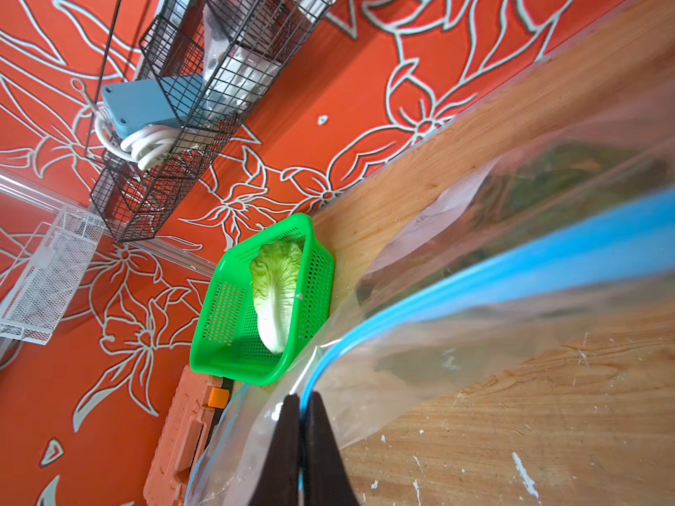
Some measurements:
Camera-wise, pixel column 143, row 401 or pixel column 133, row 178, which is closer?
Pixel column 133, row 178.

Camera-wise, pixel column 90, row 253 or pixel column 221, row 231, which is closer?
Pixel column 90, row 253.

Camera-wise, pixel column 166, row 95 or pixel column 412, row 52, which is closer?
Pixel column 166, row 95.

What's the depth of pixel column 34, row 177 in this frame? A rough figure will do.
596 mm.

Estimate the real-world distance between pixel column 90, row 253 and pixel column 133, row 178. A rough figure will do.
202 mm.

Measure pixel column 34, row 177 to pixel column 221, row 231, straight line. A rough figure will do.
449 mm.

